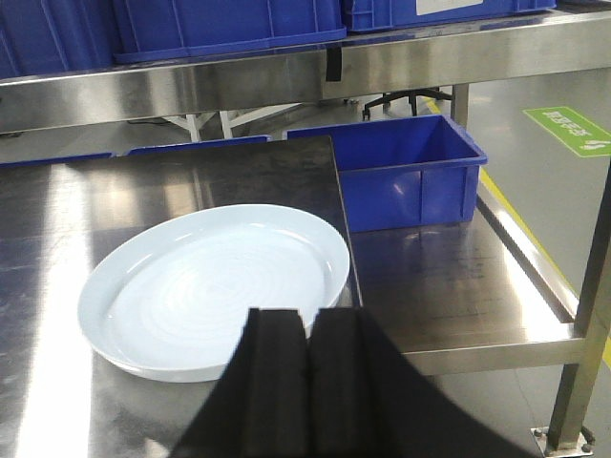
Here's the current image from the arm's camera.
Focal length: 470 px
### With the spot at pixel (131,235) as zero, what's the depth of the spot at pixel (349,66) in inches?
5.2 in

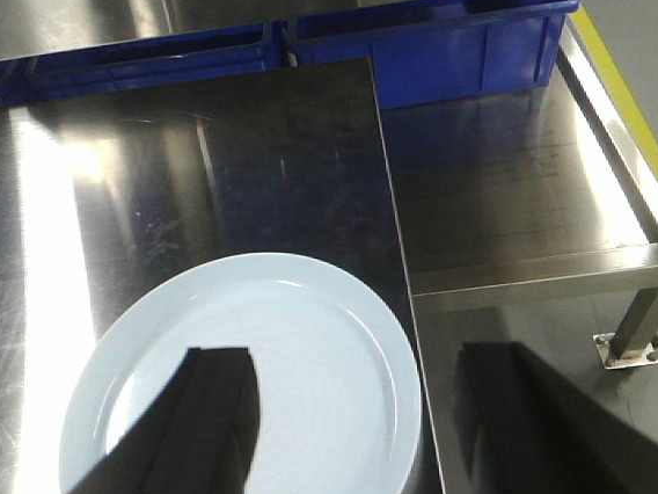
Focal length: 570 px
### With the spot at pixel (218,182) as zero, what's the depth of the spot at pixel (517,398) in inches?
-13.0 in

